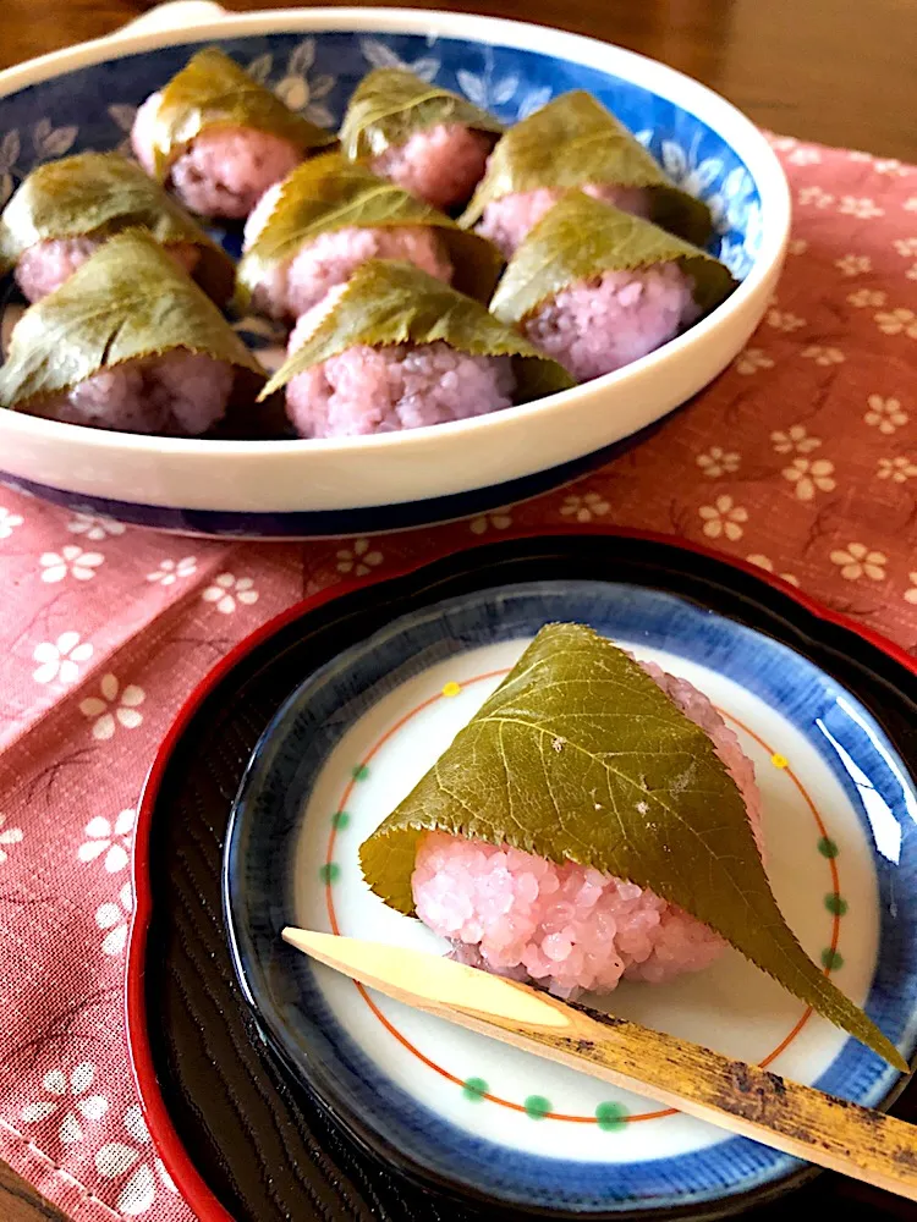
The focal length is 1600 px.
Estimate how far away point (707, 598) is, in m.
0.271
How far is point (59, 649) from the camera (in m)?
0.288
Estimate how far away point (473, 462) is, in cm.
27.1
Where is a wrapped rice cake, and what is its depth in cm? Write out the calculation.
Location: (594, 836)
Edge pixels: (437, 763), (902, 1060)
Span in the image = √((902 - 437)² + (1060 - 763)²) = 552 px
Real span ≈ 7.7 cm
Depth = focal length × real span / span in the image = 1600 × 7.7 / 552 = 22.3 cm
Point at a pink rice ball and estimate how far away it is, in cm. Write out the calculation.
Location: (570, 898)
Edge pixels: (452, 945), (758, 823)
Span in the image = √((758 - 452)² + (945 - 823)²) = 329 px
Real span ≈ 4.6 cm
Depth = focal length × real span / span in the image = 1600 × 4.6 / 329 = 22.4 cm
